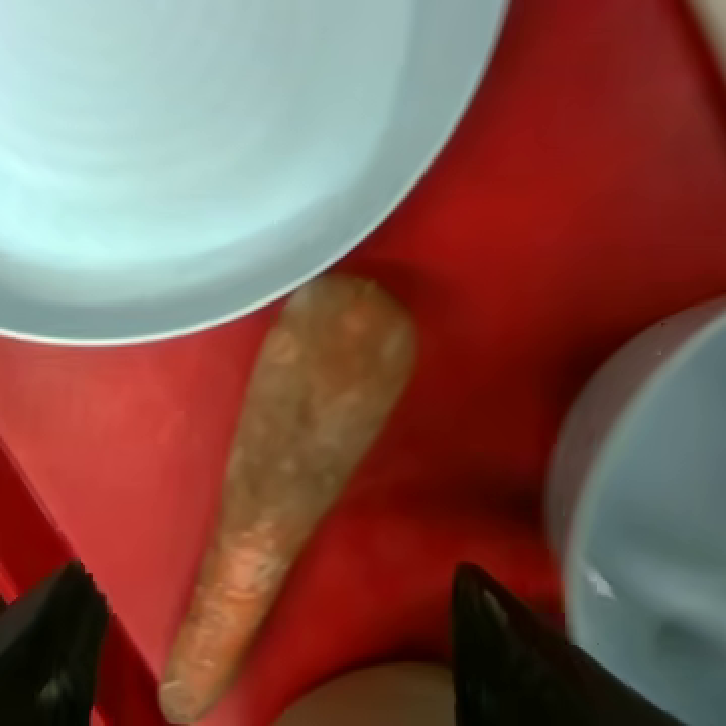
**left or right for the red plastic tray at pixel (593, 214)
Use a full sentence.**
To grasp the red plastic tray at pixel (593, 214), the jaws have to slide right.

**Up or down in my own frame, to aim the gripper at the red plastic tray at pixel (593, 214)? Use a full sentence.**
In the gripper's own frame, pointing straight at the red plastic tray at pixel (593, 214) requires the gripper to move up.

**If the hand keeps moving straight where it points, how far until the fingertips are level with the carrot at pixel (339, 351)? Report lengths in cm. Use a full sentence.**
Looking down the gripper's axis, the fingertips are behind the carrot at pixel (339, 351) by 5.7 centimetres.

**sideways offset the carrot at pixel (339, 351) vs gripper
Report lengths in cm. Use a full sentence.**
The horizontal offset in the image from the tool tip to the carrot at pixel (339, 351) is 1.5 centimetres right.

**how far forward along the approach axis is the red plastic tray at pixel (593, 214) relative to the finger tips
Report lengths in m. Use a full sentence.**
Along where the gripper points, the separation between its tips and the red plastic tray at pixel (593, 214) is 0.091 metres.

